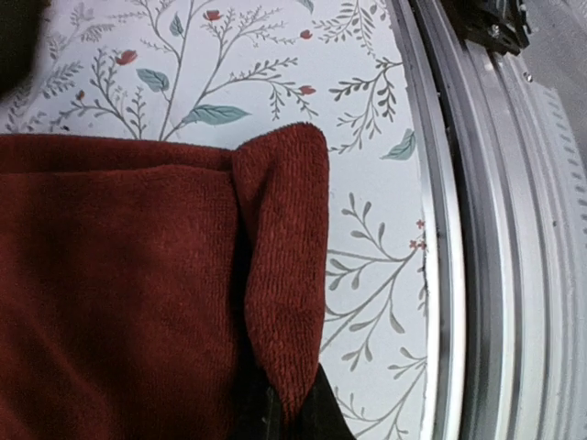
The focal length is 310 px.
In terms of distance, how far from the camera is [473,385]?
13.6cm

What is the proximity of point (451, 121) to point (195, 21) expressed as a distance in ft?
0.554

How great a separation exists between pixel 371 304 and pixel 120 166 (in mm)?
117

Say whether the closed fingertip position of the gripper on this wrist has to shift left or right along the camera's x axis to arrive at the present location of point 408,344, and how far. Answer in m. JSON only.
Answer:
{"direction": "right", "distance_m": 0.050}

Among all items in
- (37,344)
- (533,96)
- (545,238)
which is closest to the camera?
(37,344)

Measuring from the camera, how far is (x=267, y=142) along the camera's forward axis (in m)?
0.105

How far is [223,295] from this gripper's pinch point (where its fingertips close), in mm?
36

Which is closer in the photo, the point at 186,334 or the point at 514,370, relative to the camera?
the point at 186,334

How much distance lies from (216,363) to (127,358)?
32 millimetres

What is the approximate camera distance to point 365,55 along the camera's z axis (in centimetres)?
16.2

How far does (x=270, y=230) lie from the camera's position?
9.4 cm

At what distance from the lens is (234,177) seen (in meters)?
0.114

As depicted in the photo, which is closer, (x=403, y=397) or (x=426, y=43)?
(x=403, y=397)

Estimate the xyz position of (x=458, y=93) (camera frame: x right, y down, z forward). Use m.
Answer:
(0.110, -0.080, 0.174)

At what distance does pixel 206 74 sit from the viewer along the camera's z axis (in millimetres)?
141

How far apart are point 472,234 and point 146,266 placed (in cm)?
16.6

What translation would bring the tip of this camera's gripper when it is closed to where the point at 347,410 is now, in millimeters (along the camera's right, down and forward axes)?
(22, 26, 14)

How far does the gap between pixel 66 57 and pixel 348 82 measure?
6.44 inches

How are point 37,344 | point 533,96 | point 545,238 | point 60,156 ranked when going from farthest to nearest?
point 533,96
point 545,238
point 60,156
point 37,344

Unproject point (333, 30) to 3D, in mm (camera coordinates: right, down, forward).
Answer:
(26, -111, 164)

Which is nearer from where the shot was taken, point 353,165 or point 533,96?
point 353,165

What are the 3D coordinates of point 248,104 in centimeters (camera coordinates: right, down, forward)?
(-2.0, -5.2, 13.9)

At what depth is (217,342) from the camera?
0.099m

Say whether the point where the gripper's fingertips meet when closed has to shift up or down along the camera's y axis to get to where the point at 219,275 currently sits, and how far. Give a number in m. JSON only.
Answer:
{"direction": "up", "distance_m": 0.031}

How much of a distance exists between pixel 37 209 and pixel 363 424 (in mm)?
159

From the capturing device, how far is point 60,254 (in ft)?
0.314

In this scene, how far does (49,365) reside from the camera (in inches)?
3.27
